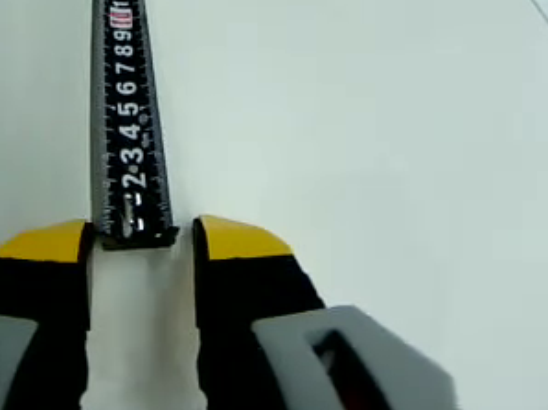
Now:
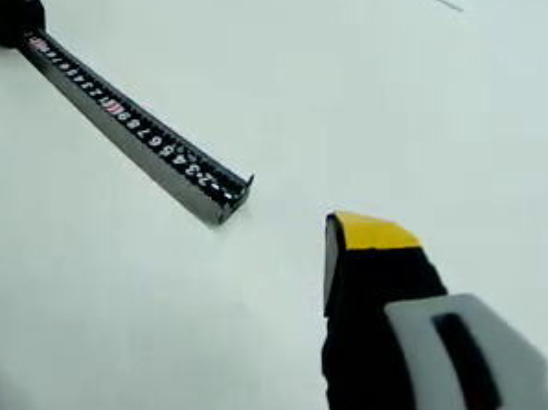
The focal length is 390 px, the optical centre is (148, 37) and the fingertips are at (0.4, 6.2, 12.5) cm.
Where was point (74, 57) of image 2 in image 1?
out of view
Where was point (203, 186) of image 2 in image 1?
[123, 186]
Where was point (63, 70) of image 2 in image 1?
out of view
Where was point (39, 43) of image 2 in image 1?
out of view
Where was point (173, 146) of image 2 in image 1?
[139, 108]
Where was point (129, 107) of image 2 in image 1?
[138, 28]
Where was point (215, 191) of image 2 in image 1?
[132, 205]
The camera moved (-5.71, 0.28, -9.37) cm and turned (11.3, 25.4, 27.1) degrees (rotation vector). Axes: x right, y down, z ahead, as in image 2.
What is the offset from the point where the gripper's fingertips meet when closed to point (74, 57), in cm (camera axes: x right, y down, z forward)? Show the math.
Match in image 1: out of view, so can't triangulate
Depth by eye ≈ 29.4 cm
Right of the camera = (x − centre x) × depth ÷ focal length = (74 − 148) × 29.4 ÷ 390 = -5.6 cm
Down from the camera = (y − centre y) × depth ÷ focal length = (57 − 37) × 29.4 ÷ 390 = 1.5 cm
Offset = (right, down, depth) − fingertips = (-5.6, 1.5, 29.4) − (0.4, 6.2, 12.5) = (-6.0, -4.7, 16.9) cm
Between the fingers? no
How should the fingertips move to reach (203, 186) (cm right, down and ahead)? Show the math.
Match in image 1: (123, 186)
Lens distortion: small
Corrected for the turn = (123, 186) rotated by (-11.3, -25.4, -27.1) degrees = (38, 340)
Disparity in x = 38 − 203 = -165 px
Pixels from centre = 38 − 148 = -110 px
Depth = (focal length × move right − pixels from centre × move ahead) ÷ disparity = (390 × (-5.71) − (-110) × (-9.37)) ÷ (-165) = (-2226.9 − 1030.7) ÷ (-165) = -3257.6 ÷ (-165) = 19.7 cm
Right of the camera ≈ 3.0 cm
Down from the camera ≈ 8.0 cm
Offset = (right, down, depth) − fingertips = (3.0, 8.0, 19.7) − (0.4, 6.2, 12.5) = (2.6, 1.8, 7.2) cm
Between the fingers? no
